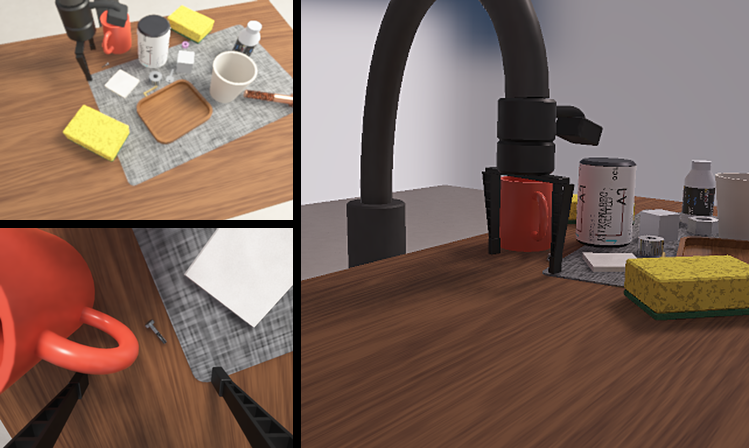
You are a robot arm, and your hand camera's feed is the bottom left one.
**Length of the straight line joining the bolt @ (x=155, y=330) and the spot at (x=157, y=228)?**
about 6.5 cm

**Length of the straight line joining the spot at (x=77, y=379) and the mug @ (x=53, y=303)?**
about 7.6 cm

**Length of the straight line joining the tile @ (x=246, y=269) and the spot at (x=203, y=395)?**
about 10.0 cm

**Length of the straight line joining the spot at (x=184, y=330) and the spot at (x=221, y=357)?**
about 3.6 cm

**Length of the straight line joining the spot at (x=69, y=337) and the spot at (x=56, y=368)?**
about 3.0 cm

**Which object has the greater depth, the mug @ (x=53, y=303) or the tile @ (x=246, y=269)?**
the tile

